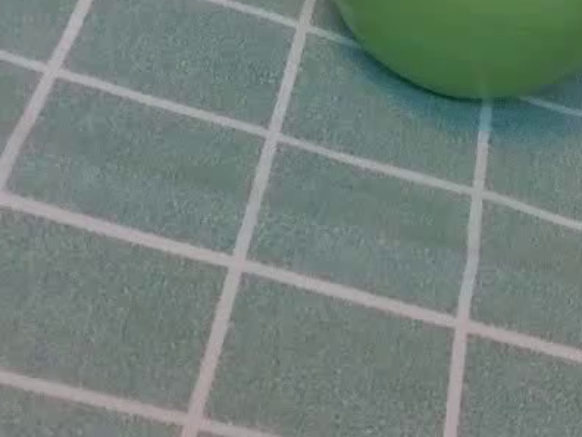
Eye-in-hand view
Input: Now determine: the surface at column 556, row 428 or the surface at column 343, row 36, which is farther from the camera?
Output: The surface at column 343, row 36.
Input: Tell me how far into the scene the surface at column 397, row 262 sits, measured from the camera. Report lengths in cm. Round it. Write numbers in words.
Output: Twenty-nine centimetres.
Input: nearer the camera? the surface at column 340, row 108 or the surface at column 8, row 389
Output: The surface at column 8, row 389.
Input: Tell me the distance from the viewpoint to the surface at column 77, row 192. Report lengths in cm. Round it. Write numbers in words.
Output: Twenty-eight centimetres.
Input: Tell me how far it is between the surface at column 397, row 262 and the surface at column 343, row 36. Report lengths in cm. Round it. Write numbers in words.
Output: Seven centimetres.
Input: Measure how far the surface at column 466, row 161 and the surface at column 556, row 428 are from each other. Report lengths in cm. Round it. Write numbers in words.
Output: Eight centimetres.
